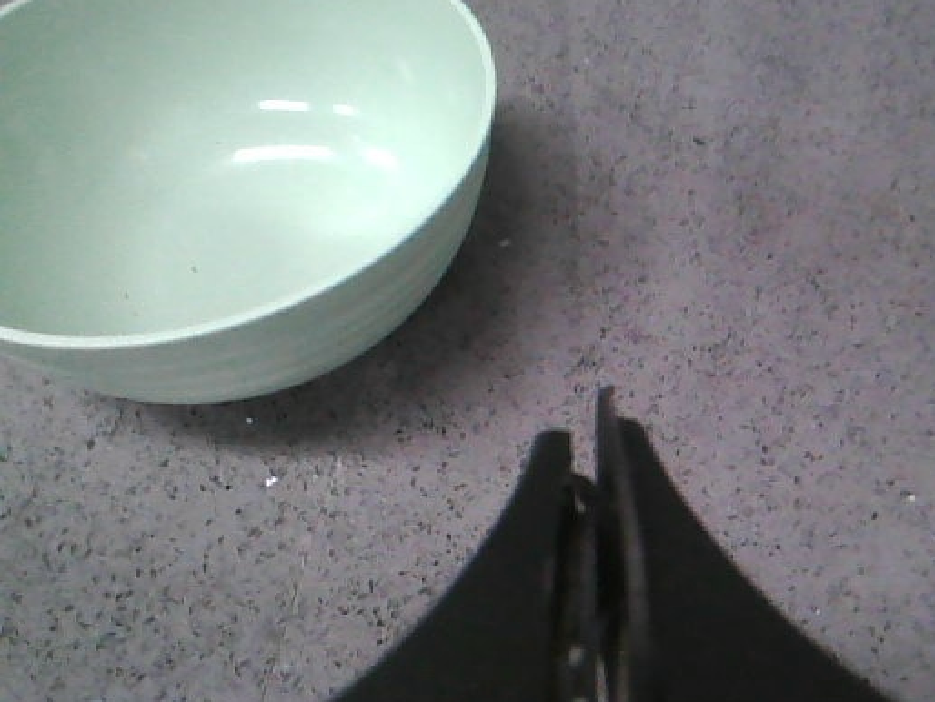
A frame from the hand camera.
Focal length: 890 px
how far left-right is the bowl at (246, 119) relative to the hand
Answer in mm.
146 mm to the left
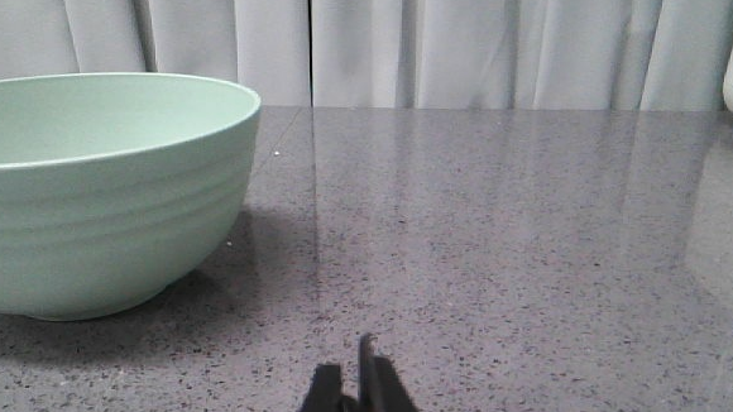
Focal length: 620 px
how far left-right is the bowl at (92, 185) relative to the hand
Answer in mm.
97 mm to the left
